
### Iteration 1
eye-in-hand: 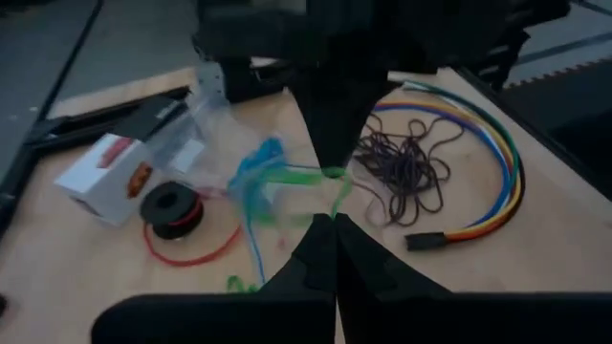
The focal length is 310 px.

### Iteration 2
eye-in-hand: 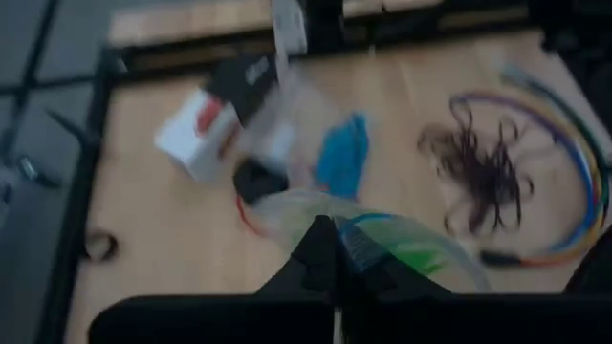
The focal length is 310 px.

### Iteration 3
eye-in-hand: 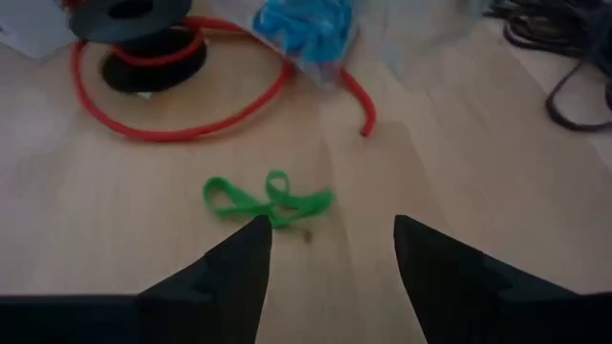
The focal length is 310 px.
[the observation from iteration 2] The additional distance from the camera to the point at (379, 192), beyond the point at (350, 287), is 1 foot.
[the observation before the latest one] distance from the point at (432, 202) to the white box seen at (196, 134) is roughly 1 foot
